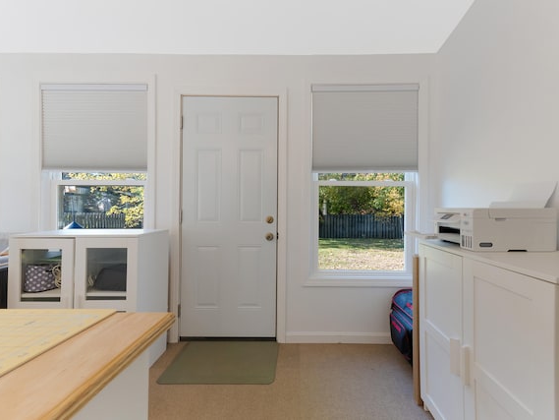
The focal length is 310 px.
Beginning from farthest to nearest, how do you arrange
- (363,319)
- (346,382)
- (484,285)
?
(363,319), (346,382), (484,285)

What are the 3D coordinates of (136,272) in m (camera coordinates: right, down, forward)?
(-0.98, 0.43, 2.14)

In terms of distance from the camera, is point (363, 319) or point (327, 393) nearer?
point (327, 393)

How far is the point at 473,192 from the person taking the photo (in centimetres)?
198

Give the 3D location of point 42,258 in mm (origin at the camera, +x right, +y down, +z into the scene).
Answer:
(-1666, 340, 2232)

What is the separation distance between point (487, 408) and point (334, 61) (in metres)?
2.54

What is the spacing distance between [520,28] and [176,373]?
2944 millimetres

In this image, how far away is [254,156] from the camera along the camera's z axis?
2.69 m

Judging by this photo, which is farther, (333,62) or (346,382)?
(333,62)

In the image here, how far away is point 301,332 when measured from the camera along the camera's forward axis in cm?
262

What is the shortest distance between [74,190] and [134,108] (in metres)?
0.93

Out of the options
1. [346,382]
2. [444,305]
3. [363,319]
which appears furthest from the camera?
[363,319]

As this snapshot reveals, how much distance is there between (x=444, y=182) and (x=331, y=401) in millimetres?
1820

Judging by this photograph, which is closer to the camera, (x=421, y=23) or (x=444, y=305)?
(x=444, y=305)

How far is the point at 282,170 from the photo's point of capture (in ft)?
8.67

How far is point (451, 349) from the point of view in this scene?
132 cm

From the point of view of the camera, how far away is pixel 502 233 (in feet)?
4.09

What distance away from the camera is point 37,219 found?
274 cm

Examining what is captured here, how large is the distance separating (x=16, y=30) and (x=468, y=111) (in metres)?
3.36

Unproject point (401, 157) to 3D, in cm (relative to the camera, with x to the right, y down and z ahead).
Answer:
(106, -45, 260)

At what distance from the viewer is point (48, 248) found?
2.17 metres

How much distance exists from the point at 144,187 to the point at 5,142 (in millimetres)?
1209

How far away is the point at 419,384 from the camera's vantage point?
5.83 ft
